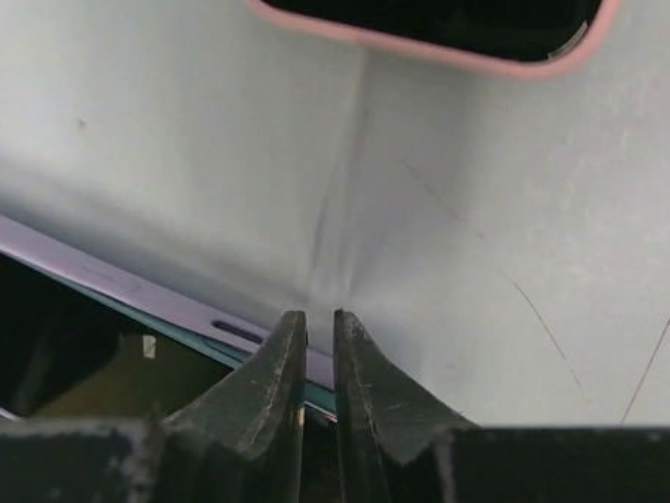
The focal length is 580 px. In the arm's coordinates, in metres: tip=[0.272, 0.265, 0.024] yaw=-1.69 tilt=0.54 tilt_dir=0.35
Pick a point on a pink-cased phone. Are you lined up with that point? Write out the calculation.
Pink-cased phone: pixel (571, 55)
Going straight down, the gripper lands at: (326, 290)
Offset right in the image ≈ 0.053 m
Offset up in the image ≈ 0.065 m
Image right, in the arm's axes = (cos(yaw), sin(yaw)) = (cos(-1.69), sin(-1.69)) = (-0.119, -0.993)
Image up, in the arm's axes = (-sin(yaw), cos(yaw)) = (0.993, -0.119)
Move = offset right × image right + offset up × image up = 0.053 × (-0.119, -0.993) + 0.065 × (0.993, -0.119) = (0.058, -0.060) m
Target = tip + move = (0.272, 0.265) + (0.058, -0.060) = (0.330, 0.205) m
Length of the move = √(0.058² + (-0.060)²) = 0.083 m
Lined up (within 0.02 m)? 0.083 ≥ 0.02, so no
